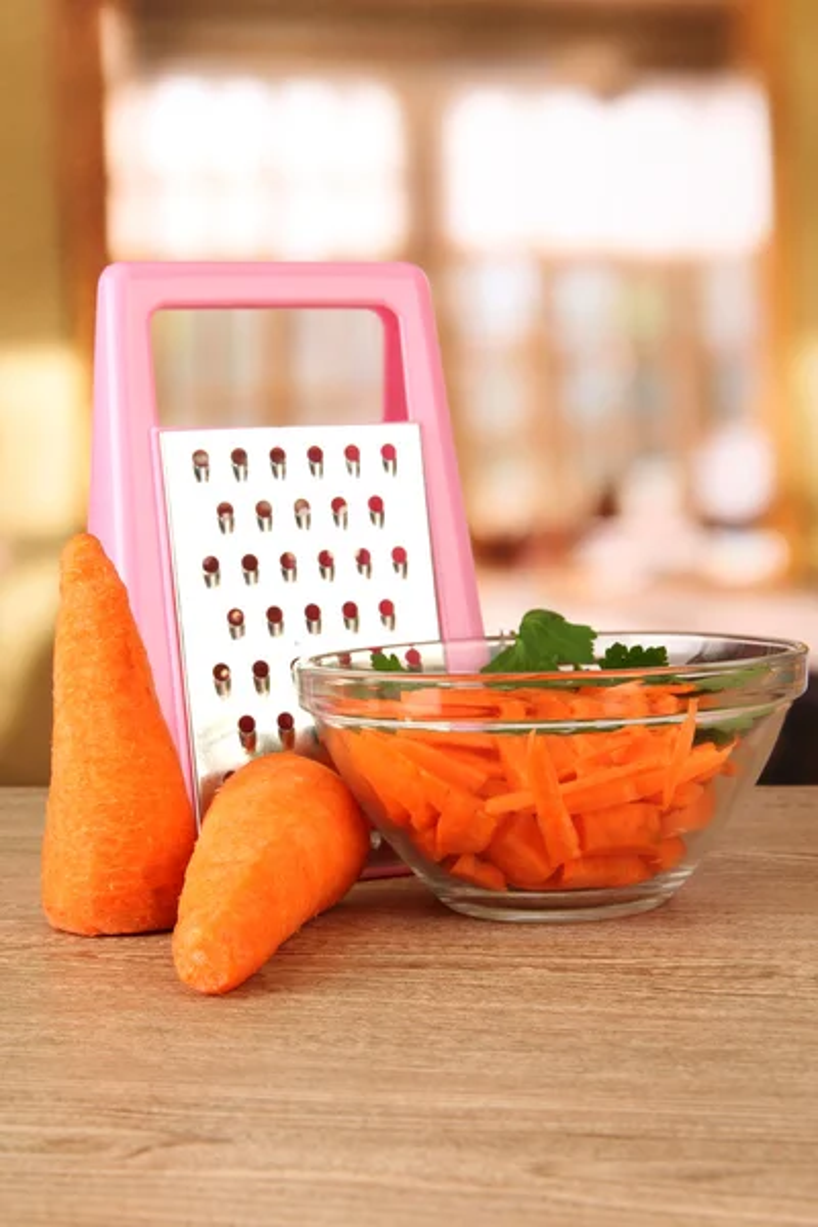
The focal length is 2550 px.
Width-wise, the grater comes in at 0.133 m.
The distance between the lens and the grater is 0.909 m.
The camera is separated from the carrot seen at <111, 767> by 0.785 m.
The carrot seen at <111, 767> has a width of 0.038 m.
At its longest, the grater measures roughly 0.219 m.
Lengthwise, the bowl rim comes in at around 0.163 m.
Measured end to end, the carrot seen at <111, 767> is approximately 0.123 m.
